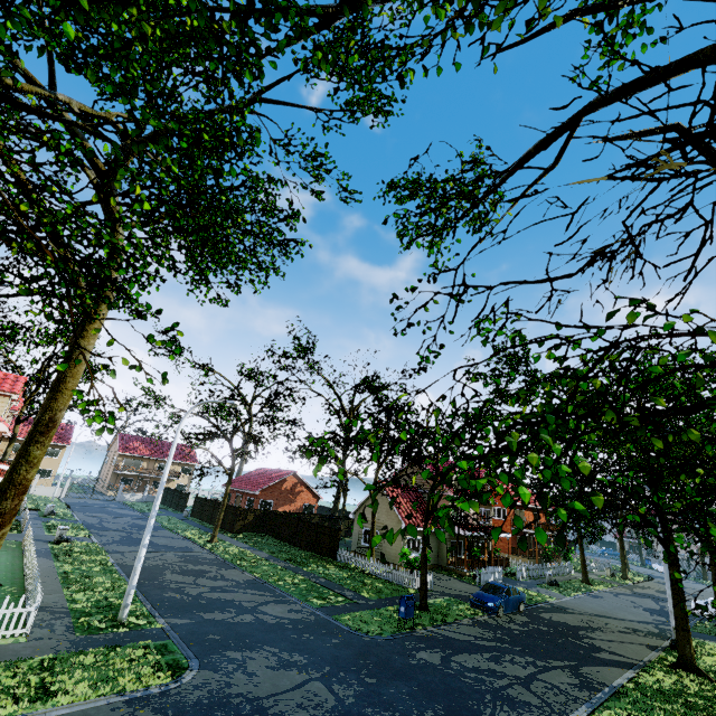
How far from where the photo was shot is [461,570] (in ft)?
99.7

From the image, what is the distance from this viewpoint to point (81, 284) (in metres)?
16.6

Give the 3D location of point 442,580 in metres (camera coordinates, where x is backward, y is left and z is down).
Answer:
(-27.36, -6.46, 16.97)

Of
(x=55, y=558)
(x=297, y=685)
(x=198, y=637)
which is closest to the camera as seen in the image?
(x=297, y=685)

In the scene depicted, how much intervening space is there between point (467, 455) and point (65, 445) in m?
70.7

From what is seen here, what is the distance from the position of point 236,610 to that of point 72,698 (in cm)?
812

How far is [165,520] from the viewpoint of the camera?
38.7m

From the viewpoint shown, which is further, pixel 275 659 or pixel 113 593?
pixel 113 593

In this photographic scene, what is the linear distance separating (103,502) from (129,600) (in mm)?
43041

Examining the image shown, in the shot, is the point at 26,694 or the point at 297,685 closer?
the point at 26,694

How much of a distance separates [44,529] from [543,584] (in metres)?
40.5

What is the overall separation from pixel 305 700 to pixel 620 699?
1137 cm

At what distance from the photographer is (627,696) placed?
42.8ft

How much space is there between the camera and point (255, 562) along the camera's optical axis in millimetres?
25484

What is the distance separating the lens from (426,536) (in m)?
3.49

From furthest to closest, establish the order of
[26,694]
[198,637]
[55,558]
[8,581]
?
[55,558], [8,581], [198,637], [26,694]

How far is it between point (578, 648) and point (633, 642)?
15.9 feet

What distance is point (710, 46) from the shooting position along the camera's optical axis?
4898 millimetres

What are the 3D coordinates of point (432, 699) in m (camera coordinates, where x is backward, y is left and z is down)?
(-11.04, -2.29, 10.54)

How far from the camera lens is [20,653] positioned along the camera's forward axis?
34.0 feet

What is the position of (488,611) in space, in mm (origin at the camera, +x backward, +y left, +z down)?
(-20250, -7372, 14333)

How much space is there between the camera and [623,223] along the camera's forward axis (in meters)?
2.64

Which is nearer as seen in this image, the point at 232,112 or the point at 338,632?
the point at 232,112
